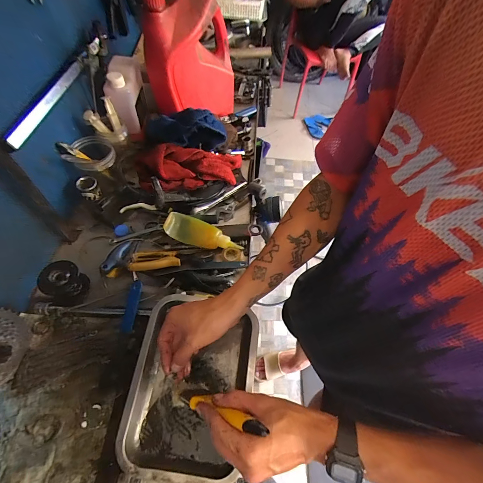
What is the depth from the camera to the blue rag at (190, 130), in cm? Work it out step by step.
Edge pixels: (145, 125), (227, 134)
Real size across the line of sight ≈ 20.0 cm
Size in pixels = sqrt((227 - 145)^2 + (134 - 125)^2) = 82 px
Focal length ≈ 270 px
Depth = focal length * real size / size in pixels = 270 * 20.0 / 82 = 65.9 cm
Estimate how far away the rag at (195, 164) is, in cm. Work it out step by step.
Edge pixels: (136, 160), (239, 169)
Real size across the line of sight ≈ 25.3 cm
Size in pixels = sqrt((239 - 136)^2 + (169 - 160)^2) = 103 px
Depth = focal length * real size / size in pixels = 270 * 25.3 / 103 = 66.3 cm
